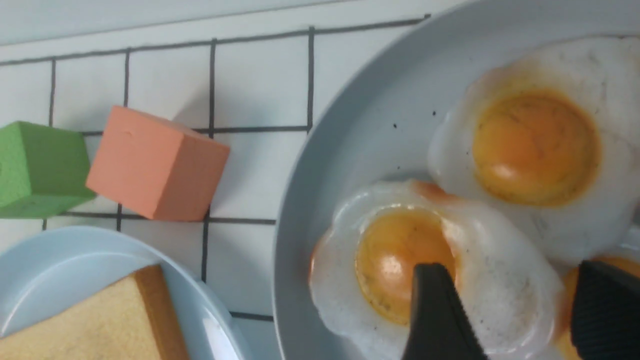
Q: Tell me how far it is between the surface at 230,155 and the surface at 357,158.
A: They're about 0.062 m apart.
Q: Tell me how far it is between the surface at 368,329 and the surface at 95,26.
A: They're about 0.195 m apart.
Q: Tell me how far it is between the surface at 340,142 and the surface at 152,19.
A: They're about 0.113 m apart.
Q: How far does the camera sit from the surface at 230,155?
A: Roughly 0.204 m from the viewpoint.
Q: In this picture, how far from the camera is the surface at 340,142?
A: It's about 0.178 m away.
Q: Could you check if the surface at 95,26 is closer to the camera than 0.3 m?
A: yep
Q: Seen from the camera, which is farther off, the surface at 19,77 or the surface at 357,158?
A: Looks like the surface at 19,77.
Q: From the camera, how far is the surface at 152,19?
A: I'd say 0.214 m.
